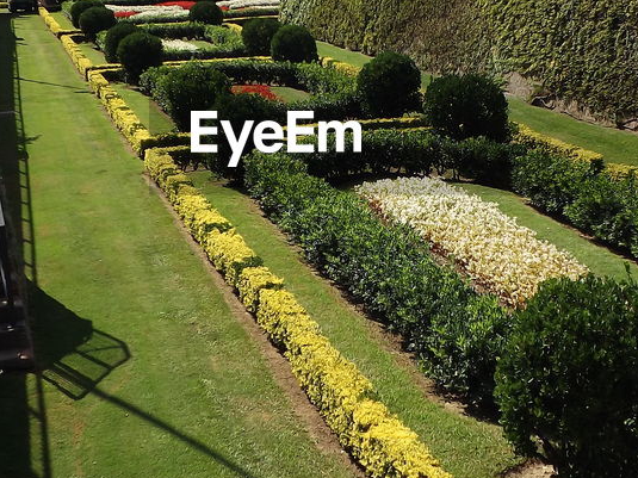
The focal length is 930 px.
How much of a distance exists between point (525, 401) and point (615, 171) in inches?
302

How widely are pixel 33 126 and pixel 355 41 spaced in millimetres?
11088

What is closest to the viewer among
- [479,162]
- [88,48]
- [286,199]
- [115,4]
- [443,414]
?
[443,414]

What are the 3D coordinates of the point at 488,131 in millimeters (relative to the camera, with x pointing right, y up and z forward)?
(2778, 1759, 14905)

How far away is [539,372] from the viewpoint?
596 centimetres

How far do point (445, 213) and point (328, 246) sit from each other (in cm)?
223

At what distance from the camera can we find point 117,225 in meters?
12.3

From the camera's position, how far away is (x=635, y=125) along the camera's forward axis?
1520cm

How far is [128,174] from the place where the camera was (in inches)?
572

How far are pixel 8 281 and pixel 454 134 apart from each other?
803 cm

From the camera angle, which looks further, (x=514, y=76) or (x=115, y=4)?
(x=115, y=4)

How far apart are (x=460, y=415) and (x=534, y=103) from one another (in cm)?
1131

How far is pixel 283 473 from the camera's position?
6937 millimetres

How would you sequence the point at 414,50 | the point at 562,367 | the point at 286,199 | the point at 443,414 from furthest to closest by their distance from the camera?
1. the point at 414,50
2. the point at 286,199
3. the point at 443,414
4. the point at 562,367

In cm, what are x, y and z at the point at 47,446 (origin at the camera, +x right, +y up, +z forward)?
(-206, -156, 747)

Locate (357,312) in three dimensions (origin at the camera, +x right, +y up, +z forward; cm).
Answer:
(40, -72, 943)

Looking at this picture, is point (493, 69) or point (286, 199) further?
point (493, 69)

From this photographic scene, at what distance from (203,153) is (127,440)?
25.1ft

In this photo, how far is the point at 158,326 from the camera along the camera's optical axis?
9.41m

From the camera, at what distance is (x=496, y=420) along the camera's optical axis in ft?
24.5

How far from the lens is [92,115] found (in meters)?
18.9

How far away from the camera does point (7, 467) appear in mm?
7221

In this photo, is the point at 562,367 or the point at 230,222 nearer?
the point at 562,367
